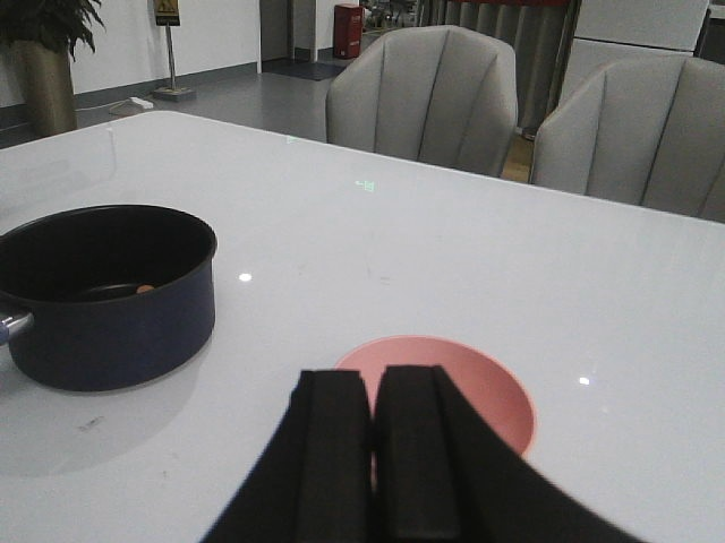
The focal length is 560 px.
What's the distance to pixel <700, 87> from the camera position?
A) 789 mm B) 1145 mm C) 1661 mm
B
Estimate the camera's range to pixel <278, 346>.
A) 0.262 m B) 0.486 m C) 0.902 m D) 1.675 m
B
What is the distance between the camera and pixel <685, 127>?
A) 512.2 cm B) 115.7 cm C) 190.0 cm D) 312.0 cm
B
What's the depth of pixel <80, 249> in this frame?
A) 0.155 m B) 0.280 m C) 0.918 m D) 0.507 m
D
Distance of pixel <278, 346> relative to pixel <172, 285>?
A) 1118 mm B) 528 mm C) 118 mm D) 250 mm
C
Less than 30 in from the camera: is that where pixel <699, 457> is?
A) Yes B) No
A
